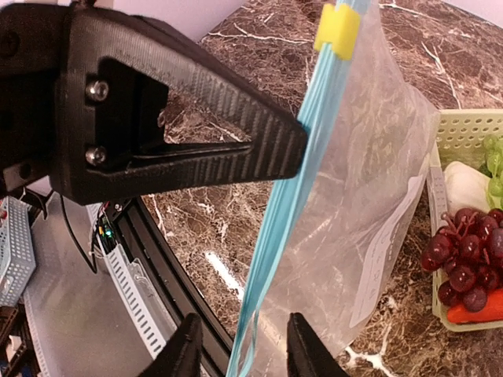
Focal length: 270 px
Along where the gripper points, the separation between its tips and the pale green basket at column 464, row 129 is 17.0 centimeters.
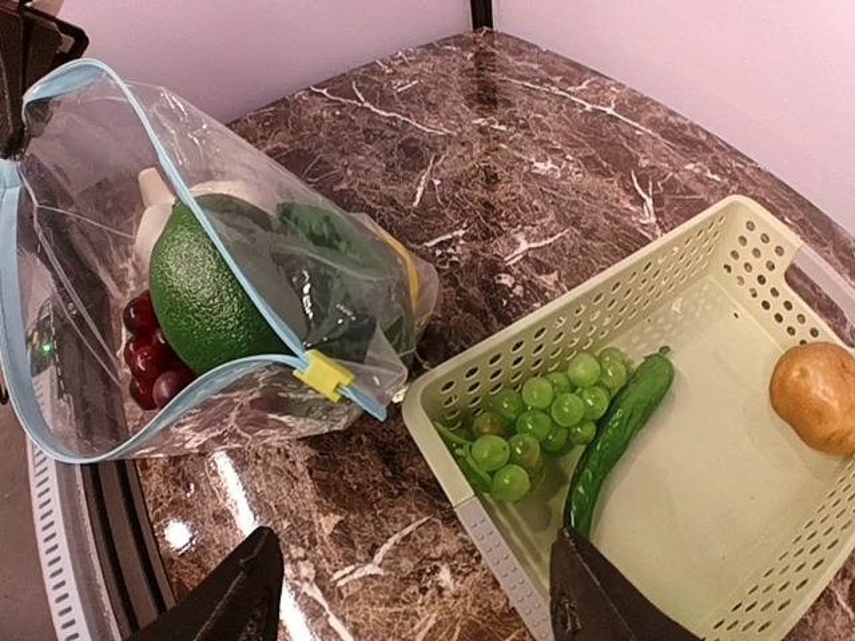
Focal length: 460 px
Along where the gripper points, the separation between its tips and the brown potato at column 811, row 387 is 11.5 centimeters.
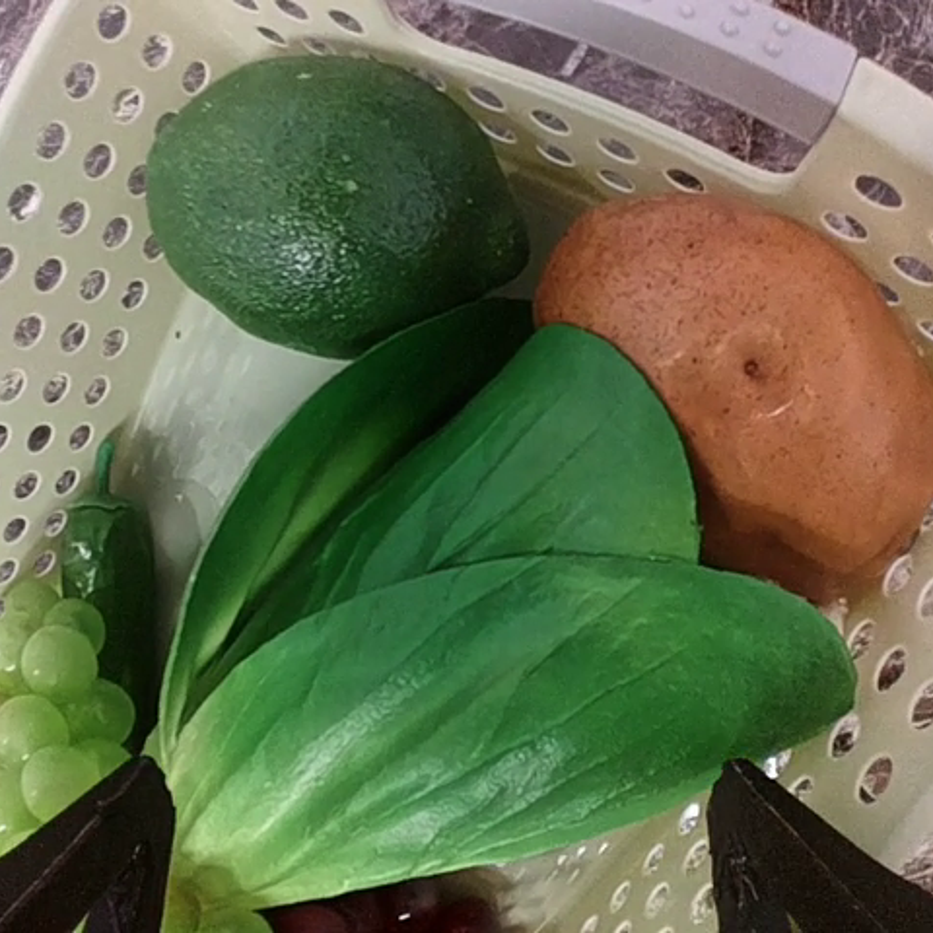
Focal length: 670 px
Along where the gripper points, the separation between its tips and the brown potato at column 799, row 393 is 2.6 centimeters.
